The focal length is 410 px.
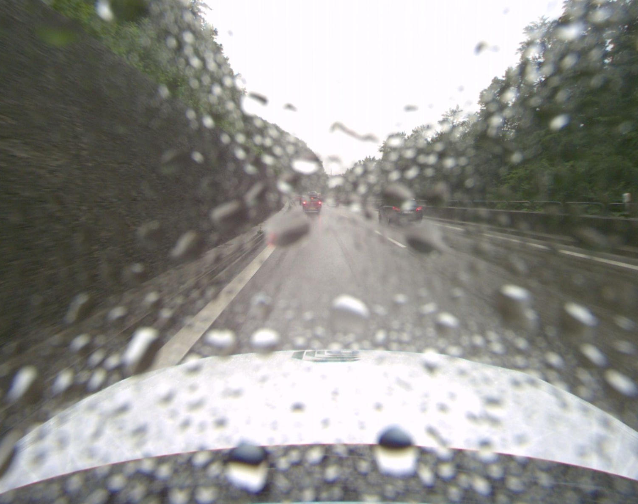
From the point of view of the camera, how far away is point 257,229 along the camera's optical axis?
1779cm

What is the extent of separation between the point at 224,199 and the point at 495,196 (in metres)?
24.6

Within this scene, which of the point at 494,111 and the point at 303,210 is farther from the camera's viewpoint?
the point at 494,111

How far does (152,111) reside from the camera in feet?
30.3

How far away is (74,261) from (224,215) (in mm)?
8495

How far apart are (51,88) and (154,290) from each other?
3.17 metres

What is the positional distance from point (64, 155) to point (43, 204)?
93cm

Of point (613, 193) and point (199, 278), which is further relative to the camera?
point (613, 193)

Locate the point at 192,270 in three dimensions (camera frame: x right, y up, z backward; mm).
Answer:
(-2437, -317, -8080)

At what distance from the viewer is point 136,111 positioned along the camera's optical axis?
813 centimetres

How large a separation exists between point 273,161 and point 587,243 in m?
41.0

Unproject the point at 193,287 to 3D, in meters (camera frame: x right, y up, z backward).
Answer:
(-2.06, -0.55, -6.90)

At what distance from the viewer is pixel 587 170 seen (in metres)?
22.3

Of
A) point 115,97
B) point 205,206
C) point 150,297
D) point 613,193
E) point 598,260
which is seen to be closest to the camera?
point 150,297

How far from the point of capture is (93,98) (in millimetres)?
6621

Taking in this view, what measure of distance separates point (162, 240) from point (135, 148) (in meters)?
1.87

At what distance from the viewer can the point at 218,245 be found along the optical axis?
1184 centimetres

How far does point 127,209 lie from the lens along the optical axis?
22.5ft

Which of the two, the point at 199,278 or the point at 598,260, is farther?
the point at 598,260

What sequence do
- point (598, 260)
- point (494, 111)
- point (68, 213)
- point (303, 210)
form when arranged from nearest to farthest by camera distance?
1. point (68, 213)
2. point (598, 260)
3. point (303, 210)
4. point (494, 111)

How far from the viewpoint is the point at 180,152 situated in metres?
10.4

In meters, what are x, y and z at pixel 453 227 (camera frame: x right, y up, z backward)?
(6.37, 1.21, -19.44)

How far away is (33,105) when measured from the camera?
497 cm
